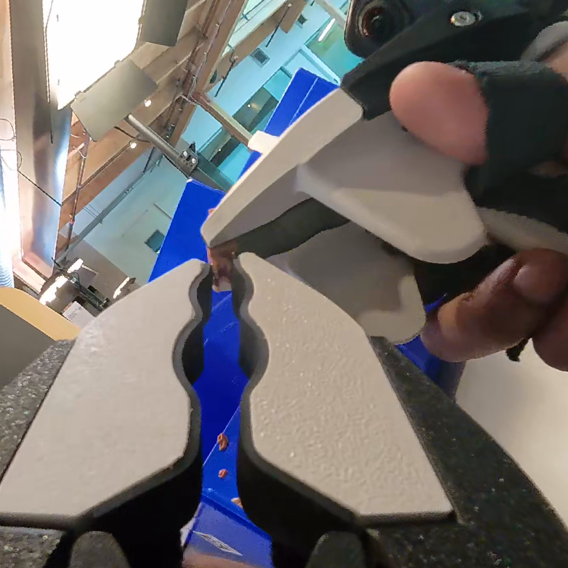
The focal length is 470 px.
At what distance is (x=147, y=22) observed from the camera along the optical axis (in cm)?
79.3

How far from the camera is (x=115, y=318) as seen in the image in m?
0.10

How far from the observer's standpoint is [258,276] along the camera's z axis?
11.5cm

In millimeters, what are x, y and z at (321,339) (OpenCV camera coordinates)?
(7, 12, 96)

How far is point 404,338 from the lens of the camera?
6.27 inches

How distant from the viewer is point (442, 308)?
6.75 inches

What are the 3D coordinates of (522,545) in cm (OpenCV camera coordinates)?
(3.0, 3.4, 6.4)

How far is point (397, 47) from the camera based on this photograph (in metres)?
0.14

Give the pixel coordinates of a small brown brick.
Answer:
(220, 263)

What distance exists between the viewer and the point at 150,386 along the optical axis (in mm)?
81

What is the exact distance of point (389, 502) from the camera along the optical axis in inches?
2.62
